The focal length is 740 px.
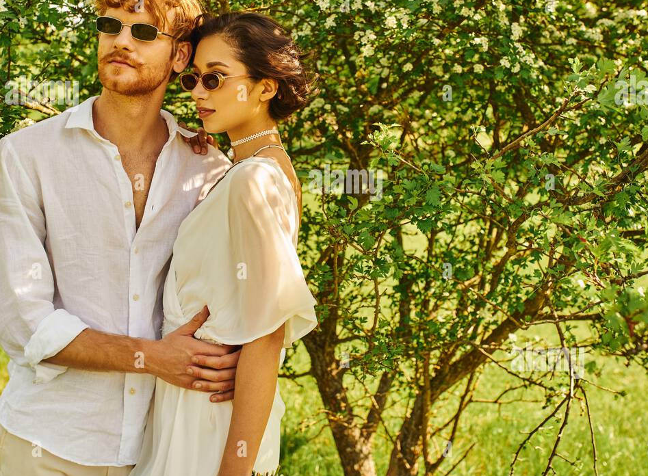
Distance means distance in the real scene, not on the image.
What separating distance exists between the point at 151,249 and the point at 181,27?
83cm

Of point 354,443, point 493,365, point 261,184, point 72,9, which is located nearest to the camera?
point 261,184

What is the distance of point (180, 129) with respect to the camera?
112 inches

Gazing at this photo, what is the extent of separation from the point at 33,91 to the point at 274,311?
7.31ft

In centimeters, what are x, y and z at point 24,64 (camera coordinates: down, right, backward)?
(-101, -173, -432)

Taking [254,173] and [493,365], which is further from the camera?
[493,365]

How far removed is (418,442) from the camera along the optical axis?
16.2 ft

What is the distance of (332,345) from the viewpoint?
15.4ft

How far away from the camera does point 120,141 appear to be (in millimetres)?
2695

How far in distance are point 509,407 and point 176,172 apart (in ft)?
18.7

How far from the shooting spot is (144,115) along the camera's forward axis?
8.93 ft

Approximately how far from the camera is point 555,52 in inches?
165

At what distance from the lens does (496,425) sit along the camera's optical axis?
22.3 feet

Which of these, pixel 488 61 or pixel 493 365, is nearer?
pixel 488 61

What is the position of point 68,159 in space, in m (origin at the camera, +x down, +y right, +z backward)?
(-0.27, -0.86, -2.53)

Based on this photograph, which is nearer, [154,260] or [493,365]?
[154,260]

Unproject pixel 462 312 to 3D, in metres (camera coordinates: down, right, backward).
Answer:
(0.43, 0.81, -4.31)

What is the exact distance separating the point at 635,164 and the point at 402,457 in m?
2.67

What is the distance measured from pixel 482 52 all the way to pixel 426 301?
146 centimetres

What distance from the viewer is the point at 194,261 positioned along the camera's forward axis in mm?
2474

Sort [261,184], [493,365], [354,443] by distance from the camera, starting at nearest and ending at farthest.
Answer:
1. [261,184]
2. [354,443]
3. [493,365]

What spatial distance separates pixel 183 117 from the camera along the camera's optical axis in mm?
4119

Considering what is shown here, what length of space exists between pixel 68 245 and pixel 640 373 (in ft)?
25.2
